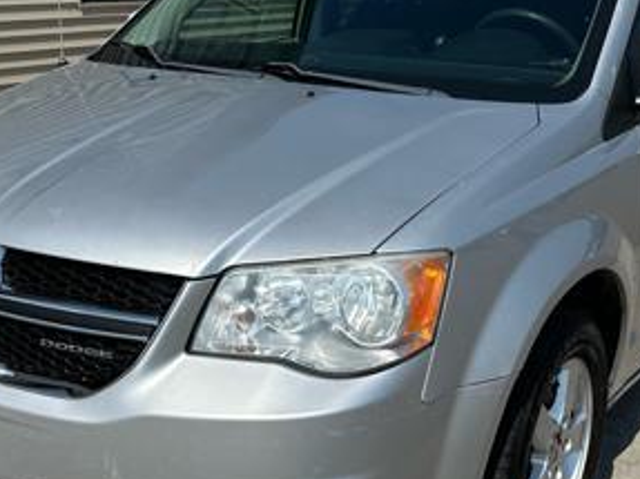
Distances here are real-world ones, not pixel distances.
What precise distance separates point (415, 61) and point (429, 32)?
157 mm

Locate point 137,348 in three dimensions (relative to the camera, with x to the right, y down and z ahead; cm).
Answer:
(-36, 21, 217)

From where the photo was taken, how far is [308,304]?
2.15 metres

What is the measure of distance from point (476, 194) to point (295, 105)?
2.27ft

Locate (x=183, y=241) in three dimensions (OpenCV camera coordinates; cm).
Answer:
(-27, 0, 218)

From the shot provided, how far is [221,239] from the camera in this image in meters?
2.18

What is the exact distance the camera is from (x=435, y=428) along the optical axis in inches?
86.7

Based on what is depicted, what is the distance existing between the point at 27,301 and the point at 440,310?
0.85 m

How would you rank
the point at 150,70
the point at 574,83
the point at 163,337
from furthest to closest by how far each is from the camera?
the point at 150,70
the point at 574,83
the point at 163,337

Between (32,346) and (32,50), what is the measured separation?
6.15 meters

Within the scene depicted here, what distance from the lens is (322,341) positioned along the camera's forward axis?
2142 mm

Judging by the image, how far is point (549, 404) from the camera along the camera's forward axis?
2697 mm

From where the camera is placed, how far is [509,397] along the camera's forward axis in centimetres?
239

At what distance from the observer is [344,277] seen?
7.08 ft

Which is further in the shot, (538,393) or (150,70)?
(150,70)

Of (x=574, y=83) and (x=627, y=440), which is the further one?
(x=627, y=440)

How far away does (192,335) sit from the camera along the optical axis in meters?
2.14

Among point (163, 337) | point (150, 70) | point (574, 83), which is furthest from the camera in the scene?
point (150, 70)

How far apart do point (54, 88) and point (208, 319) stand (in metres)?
1.46

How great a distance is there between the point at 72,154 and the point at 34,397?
2.03ft

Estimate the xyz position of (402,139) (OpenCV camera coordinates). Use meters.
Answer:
(0.19, -0.24, 2.56)

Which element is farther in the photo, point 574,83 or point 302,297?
point 574,83

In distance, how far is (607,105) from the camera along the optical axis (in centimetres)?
286
